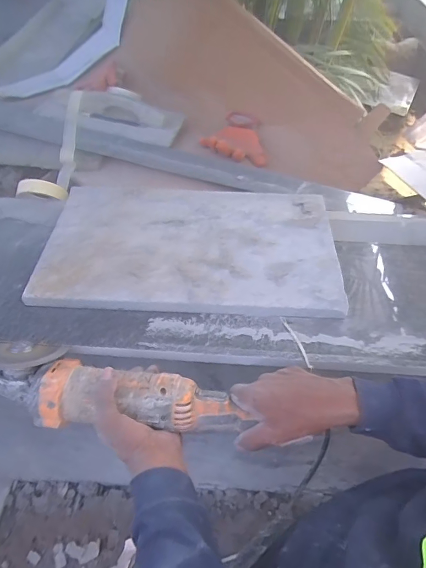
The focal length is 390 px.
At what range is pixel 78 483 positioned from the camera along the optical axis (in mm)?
1251

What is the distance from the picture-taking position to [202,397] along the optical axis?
1.491 feet

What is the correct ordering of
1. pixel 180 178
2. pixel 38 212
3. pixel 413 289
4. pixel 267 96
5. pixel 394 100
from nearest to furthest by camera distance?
pixel 413 289 → pixel 38 212 → pixel 180 178 → pixel 267 96 → pixel 394 100

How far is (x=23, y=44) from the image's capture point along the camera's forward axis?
1449mm

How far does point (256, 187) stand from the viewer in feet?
2.478

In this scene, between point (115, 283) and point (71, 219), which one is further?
point (71, 219)

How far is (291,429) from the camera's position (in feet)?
1.312

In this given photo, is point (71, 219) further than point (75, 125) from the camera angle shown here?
No

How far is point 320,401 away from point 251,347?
0.126 m

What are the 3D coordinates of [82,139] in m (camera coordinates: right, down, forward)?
(-0.257, -0.284, 0.775)

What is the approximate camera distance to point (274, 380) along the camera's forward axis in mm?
438

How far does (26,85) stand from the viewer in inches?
37.79

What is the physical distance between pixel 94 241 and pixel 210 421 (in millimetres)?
305

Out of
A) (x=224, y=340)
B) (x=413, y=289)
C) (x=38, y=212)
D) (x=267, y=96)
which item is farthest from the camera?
(x=267, y=96)

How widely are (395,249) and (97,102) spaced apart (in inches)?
25.97

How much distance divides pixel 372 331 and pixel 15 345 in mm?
447

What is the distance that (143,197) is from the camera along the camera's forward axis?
65.0cm

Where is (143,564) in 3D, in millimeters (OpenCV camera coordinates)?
(-59, 238, 334)

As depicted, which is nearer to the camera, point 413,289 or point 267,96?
point 413,289

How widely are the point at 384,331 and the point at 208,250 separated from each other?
261 mm

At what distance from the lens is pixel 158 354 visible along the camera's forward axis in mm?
491

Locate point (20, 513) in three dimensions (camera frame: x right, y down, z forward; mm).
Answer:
(-594, 706, 1213)

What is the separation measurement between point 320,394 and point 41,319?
14.11 inches
